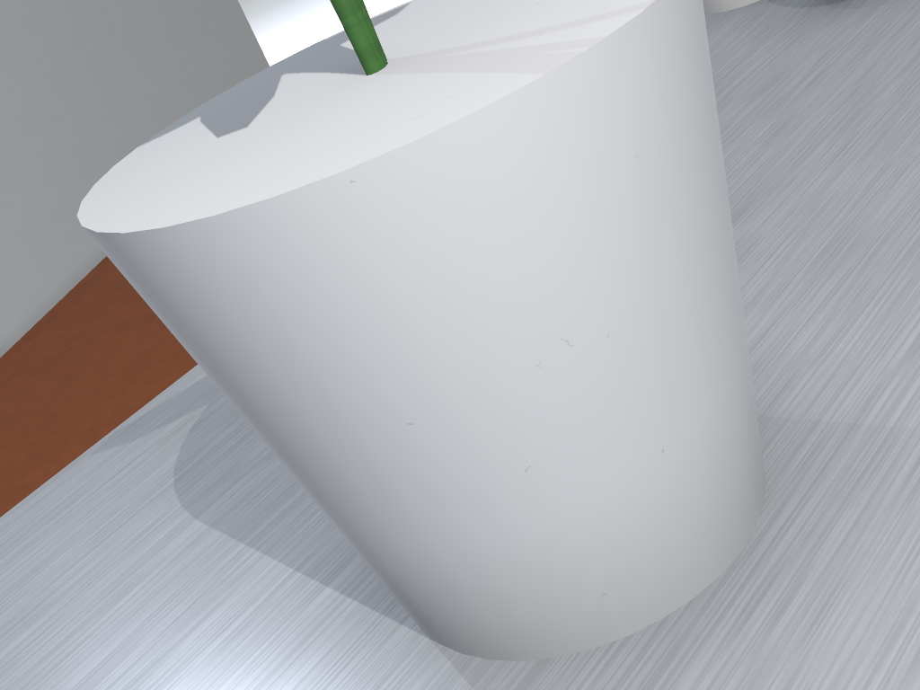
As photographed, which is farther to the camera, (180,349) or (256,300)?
(180,349)

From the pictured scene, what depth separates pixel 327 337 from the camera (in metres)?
0.200

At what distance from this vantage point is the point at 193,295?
0.205 metres

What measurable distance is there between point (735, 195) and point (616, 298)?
0.230 m

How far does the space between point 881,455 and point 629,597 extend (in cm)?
7.0

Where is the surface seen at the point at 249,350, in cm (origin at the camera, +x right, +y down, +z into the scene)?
(-3.8, 0.1, 20.9)

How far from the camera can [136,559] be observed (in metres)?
0.362

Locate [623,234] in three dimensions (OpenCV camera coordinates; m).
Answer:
(0.028, -0.019, 0.202)

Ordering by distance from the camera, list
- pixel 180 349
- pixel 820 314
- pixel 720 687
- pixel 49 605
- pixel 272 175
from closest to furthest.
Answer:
pixel 272 175 < pixel 720 687 < pixel 820 314 < pixel 49 605 < pixel 180 349

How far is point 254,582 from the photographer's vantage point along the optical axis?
1.058 feet

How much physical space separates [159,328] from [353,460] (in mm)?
3187

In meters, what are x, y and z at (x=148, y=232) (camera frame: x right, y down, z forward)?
(-0.053, -0.019, 0.197)

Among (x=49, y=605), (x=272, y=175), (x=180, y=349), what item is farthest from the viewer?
(x=180, y=349)

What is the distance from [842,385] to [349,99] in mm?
148

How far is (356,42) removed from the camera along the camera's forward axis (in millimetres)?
232

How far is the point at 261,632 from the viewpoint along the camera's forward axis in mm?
300

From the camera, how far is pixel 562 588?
0.235m

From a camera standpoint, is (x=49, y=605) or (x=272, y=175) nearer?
(x=272, y=175)

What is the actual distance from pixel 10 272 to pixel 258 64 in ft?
7.354

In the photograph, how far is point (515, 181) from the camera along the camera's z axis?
0.186m

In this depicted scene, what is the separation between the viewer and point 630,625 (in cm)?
24.4

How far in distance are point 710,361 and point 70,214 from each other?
4.198 metres

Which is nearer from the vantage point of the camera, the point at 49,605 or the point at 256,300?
the point at 256,300
